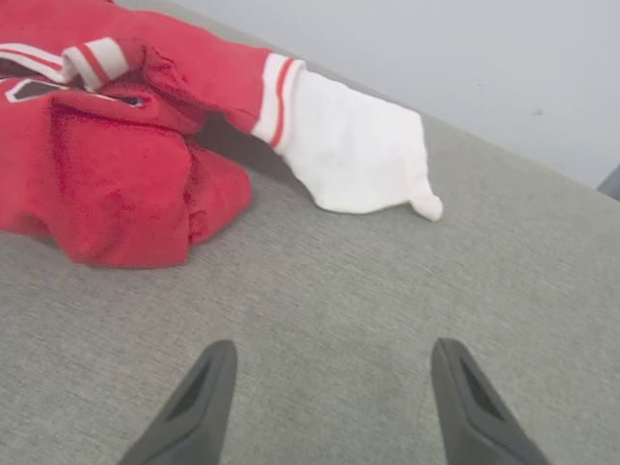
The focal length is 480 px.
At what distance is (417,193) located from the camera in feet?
0.978

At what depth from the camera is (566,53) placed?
18.33 inches

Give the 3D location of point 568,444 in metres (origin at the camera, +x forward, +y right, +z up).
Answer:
(0.231, 0.131, -0.107)

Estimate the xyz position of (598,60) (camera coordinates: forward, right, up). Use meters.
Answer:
(0.462, 0.275, 0.164)

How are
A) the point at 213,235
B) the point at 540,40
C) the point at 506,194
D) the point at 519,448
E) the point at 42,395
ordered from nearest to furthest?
1. the point at 519,448
2. the point at 42,395
3. the point at 213,235
4. the point at 506,194
5. the point at 540,40

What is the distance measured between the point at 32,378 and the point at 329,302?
0.137 meters

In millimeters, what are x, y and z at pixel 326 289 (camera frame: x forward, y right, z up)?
(252, 9, -30)

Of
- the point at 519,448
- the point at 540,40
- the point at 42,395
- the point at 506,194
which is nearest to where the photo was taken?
the point at 519,448

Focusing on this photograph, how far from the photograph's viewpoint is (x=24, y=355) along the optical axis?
20.1 cm

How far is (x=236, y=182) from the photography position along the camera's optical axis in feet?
0.828

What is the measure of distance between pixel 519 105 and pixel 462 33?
0.101 meters

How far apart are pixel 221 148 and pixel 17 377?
0.527 ft

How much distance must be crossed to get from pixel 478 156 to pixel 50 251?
280mm

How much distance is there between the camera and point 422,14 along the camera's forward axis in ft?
1.587

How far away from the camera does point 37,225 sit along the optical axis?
19.0cm

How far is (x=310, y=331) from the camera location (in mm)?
235

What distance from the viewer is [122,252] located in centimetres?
21.8

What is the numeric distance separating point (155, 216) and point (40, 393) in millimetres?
86

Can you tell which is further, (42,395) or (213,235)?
(213,235)

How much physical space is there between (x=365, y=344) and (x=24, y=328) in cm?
15.5

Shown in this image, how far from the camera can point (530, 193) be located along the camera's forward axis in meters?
0.341

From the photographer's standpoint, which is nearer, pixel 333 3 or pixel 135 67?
pixel 135 67

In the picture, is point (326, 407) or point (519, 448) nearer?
point (519, 448)
